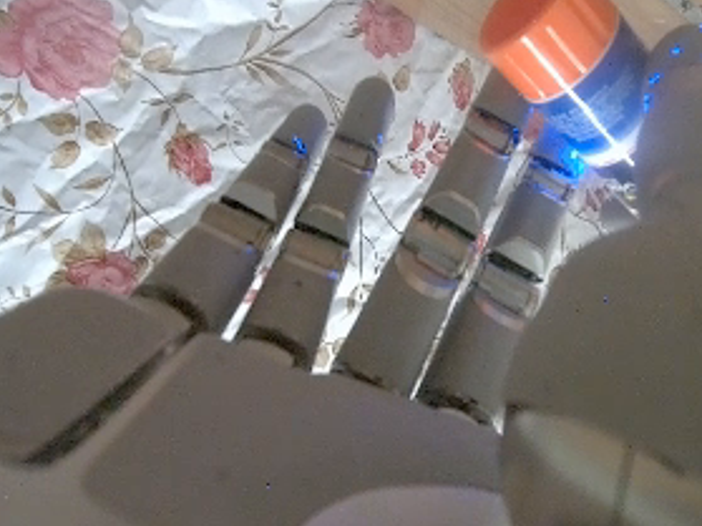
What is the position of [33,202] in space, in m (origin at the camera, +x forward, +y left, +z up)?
(0.448, 0.237, 0.043)

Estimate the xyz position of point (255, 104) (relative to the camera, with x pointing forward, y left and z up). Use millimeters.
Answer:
(489, 80, 126)

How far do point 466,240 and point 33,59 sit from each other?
413 millimetres

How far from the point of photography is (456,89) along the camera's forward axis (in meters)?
0.555

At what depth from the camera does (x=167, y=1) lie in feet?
1.472

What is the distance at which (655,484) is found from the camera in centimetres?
4.1

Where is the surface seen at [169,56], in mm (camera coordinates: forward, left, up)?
(461, 142, 153)

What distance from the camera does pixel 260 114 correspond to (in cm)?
49.0

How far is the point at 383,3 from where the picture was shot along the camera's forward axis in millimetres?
516

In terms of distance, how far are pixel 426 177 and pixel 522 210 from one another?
17.09 inches

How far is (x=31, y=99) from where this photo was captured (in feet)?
1.414

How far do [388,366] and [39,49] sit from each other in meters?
0.421

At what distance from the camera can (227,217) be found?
123 millimetres

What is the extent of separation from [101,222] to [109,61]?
11.6cm

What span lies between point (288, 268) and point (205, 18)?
0.403 m

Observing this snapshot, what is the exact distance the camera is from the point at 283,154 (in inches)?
5.41

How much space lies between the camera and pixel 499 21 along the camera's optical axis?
0.380 ft

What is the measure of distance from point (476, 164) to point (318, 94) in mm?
397
